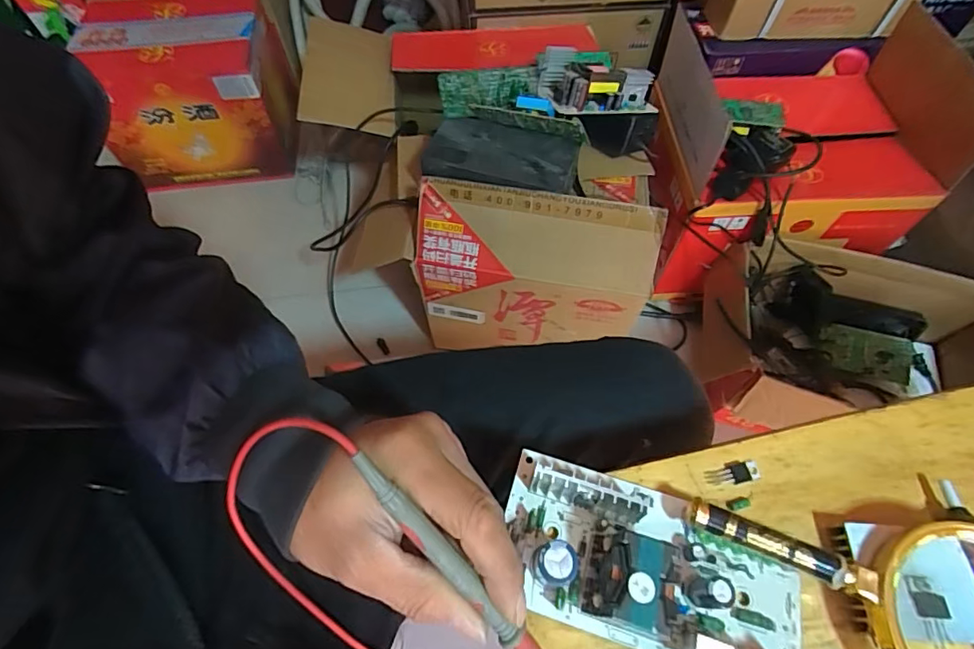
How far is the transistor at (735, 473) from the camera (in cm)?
28.3
